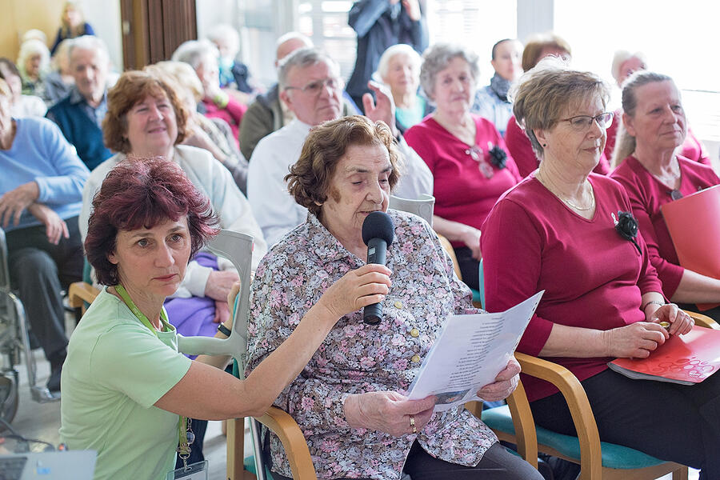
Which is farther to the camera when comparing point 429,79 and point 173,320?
point 429,79

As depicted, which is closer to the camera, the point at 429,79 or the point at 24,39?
the point at 429,79

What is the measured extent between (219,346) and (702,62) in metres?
3.74

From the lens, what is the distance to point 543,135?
82.8 inches

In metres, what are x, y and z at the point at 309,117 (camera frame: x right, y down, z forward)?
(-0.20, -0.49, 2.99)

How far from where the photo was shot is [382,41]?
536 cm

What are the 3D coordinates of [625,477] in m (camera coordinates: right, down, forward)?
(0.64, 0.58, 1.84)

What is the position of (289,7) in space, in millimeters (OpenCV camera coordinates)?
(-710, -2329, 7582)

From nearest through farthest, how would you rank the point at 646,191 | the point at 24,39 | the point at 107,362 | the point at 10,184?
the point at 107,362 → the point at 646,191 → the point at 10,184 → the point at 24,39

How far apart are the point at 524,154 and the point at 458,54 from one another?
0.59m

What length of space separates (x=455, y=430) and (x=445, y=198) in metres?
1.53

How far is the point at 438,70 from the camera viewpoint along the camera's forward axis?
3488 mm

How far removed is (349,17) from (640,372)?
400 cm

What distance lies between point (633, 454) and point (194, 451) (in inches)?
43.7

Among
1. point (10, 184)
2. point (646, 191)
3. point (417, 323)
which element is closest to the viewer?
point (417, 323)

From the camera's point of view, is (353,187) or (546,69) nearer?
(353,187)

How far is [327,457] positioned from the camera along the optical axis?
63.4 inches

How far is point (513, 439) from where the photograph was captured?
1.94 meters

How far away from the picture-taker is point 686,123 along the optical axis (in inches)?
99.5

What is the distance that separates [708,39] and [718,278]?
8.16ft

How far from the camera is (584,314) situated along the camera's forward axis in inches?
77.9

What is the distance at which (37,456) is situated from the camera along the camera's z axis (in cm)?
97

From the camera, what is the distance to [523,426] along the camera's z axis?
1.82 meters
